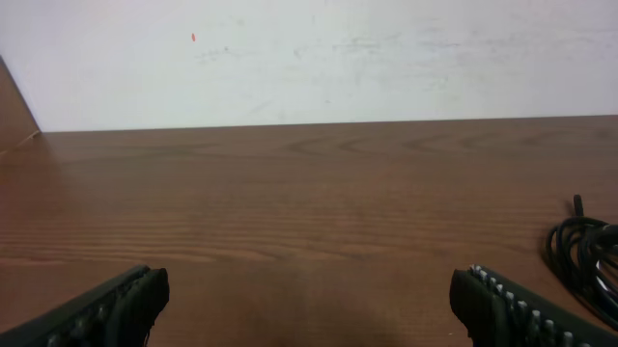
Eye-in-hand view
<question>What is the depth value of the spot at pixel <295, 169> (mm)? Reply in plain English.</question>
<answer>Relative to the camera, the spot at pixel <295, 169> sits at a depth of 470 millimeters.</answer>
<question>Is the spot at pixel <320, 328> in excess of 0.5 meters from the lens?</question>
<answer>No.</answer>
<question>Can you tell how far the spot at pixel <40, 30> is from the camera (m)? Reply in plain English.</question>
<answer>The z-distance from the camera to the spot at pixel <40, 30> is 0.520 meters.</answer>
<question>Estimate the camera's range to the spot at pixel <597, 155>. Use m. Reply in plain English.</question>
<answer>The estimated depth of the spot at pixel <597, 155> from the camera is 0.475 meters.</answer>
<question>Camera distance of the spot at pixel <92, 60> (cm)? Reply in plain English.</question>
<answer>The spot at pixel <92, 60> lies at roughly 54.5 centimeters from the camera.</answer>
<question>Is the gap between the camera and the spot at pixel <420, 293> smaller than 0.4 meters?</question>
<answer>Yes.</answer>
